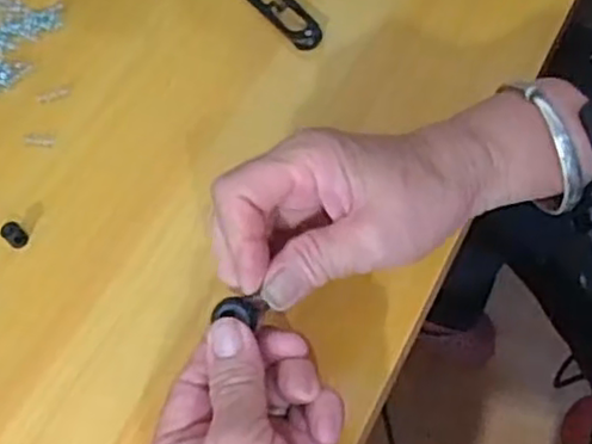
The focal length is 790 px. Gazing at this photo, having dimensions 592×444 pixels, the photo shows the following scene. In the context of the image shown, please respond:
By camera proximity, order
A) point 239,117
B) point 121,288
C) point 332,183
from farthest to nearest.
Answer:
point 239,117, point 121,288, point 332,183

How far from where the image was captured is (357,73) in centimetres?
43.8

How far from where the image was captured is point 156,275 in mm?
390

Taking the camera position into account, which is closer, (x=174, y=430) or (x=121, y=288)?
(x=174, y=430)

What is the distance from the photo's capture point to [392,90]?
1.411 feet

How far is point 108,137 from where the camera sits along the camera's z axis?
0.44m

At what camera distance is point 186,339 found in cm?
37.4

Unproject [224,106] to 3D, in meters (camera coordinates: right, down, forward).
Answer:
(-0.039, -0.064, 0.438)

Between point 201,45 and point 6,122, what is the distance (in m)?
0.12

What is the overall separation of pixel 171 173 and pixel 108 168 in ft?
0.12

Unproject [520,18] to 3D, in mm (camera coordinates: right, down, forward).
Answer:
(129, -117, 442)

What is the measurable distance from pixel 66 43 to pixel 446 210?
27.8 cm

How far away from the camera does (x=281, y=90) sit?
43.7cm

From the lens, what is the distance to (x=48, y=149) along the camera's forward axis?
44.2 centimetres

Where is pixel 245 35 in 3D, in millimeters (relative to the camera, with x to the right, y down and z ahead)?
(-29, -109, 459)

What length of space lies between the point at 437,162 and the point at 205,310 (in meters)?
0.14

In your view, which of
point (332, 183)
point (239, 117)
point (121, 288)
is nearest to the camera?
point (332, 183)

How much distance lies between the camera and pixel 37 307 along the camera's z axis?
0.40 m

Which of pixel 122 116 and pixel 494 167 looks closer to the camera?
pixel 494 167

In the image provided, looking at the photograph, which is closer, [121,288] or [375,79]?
[121,288]

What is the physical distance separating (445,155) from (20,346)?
219 mm

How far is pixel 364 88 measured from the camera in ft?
1.42

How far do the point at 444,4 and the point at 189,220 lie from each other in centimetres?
19.4
